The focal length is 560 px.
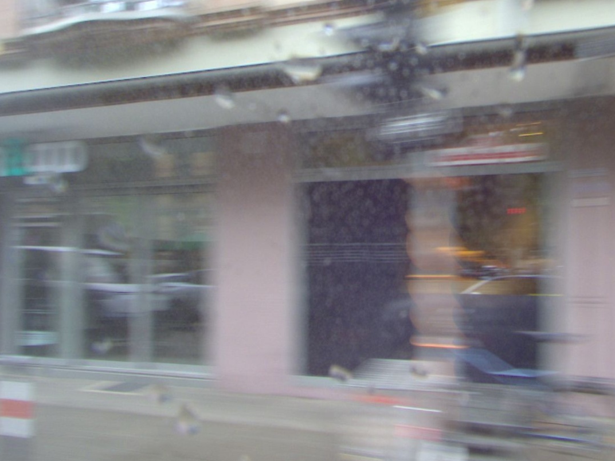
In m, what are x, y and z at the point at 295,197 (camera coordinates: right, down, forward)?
(-0.12, -0.34, 6.36)

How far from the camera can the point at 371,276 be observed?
5.95 meters

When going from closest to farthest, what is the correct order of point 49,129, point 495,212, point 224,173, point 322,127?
point 322,127 → point 224,173 → point 49,129 → point 495,212

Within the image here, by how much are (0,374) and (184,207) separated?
5.82 meters

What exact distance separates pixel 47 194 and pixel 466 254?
18.7 ft

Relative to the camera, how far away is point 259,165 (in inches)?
260

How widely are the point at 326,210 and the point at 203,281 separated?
7.20m

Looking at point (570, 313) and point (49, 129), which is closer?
point (570, 313)

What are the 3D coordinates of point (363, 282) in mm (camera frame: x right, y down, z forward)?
(613, 533, 5976)

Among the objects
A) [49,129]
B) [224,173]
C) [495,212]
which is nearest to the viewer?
[224,173]

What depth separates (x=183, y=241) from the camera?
42.9ft

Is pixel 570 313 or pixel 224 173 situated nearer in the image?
pixel 570 313

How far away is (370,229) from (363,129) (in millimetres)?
1053

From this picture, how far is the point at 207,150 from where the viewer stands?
8.05 meters

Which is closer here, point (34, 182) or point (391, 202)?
point (391, 202)

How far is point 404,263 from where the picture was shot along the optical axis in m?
5.82

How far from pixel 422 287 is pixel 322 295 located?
3.59 ft

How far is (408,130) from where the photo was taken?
10.1ft

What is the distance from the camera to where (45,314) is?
8.95 metres

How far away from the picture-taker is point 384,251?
592 centimetres

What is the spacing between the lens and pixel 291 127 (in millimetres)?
6466

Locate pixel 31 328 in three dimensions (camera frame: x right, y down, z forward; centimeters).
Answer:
(-427, 150, 947)

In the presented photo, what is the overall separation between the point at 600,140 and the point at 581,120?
0.26 meters
